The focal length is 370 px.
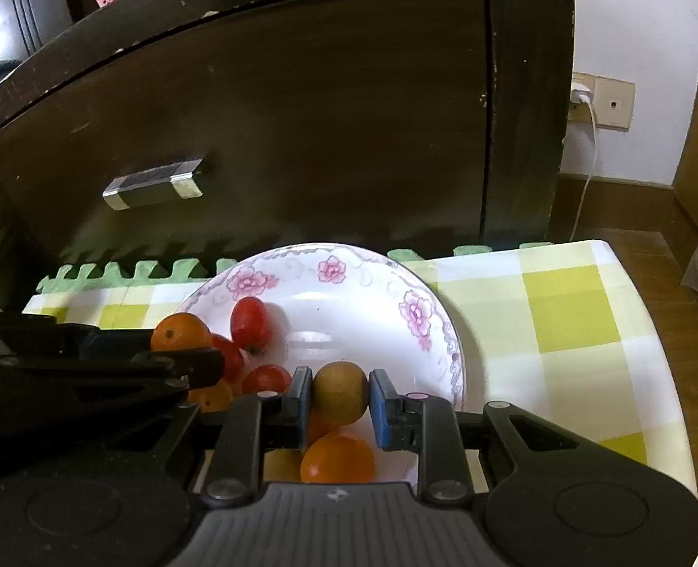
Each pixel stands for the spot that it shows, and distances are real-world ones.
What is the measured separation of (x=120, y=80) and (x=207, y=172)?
0.308 feet

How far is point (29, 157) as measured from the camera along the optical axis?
0.24 metres

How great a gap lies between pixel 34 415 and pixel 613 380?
9.95 inches

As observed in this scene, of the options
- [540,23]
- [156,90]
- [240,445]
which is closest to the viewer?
[240,445]

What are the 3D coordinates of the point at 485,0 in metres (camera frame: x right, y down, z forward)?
(0.069, -0.140, 0.139)

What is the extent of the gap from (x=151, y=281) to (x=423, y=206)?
23.5cm

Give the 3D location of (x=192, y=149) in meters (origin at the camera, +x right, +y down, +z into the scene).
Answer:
(-0.105, -0.091, 0.230)

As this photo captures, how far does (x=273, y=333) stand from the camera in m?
0.23

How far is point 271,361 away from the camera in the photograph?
0.22 metres

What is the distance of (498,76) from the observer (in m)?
0.17

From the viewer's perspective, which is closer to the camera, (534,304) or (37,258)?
(534,304)

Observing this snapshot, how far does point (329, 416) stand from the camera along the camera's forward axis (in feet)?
0.45

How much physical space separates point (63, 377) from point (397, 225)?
21.9cm

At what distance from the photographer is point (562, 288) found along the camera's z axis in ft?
0.71

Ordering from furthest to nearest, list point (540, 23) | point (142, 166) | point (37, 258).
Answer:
1. point (37, 258)
2. point (142, 166)
3. point (540, 23)

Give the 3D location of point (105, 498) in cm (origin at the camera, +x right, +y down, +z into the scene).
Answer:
(-4.0, 3.6, 4.5)

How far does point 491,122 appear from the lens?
0.19 m

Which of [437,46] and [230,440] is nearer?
[230,440]

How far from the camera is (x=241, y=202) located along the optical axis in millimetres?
259

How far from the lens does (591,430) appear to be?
0.16 metres

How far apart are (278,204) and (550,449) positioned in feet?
0.75

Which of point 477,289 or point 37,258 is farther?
point 37,258

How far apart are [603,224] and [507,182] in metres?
0.61
